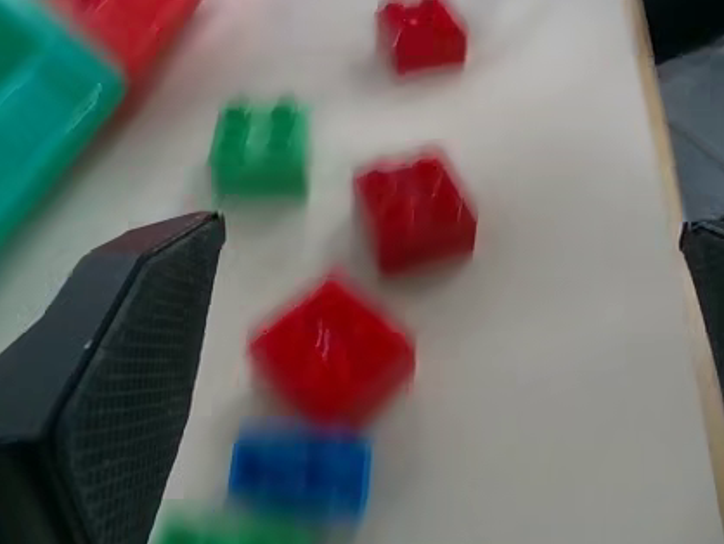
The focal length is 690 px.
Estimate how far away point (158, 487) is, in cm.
7.6
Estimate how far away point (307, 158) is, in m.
0.228
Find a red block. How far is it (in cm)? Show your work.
Location: (333, 357)
Edge pixels: (289, 311), (382, 404)
Span in the image = sqrt((382 - 289)^2 + (404 - 311)^2) = 132 px
Physical span: about 3.4 cm
Depth = focal length * physical span / span in the image = 690 * 3.4 / 132 = 17.8 cm
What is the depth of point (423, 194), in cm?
21.3
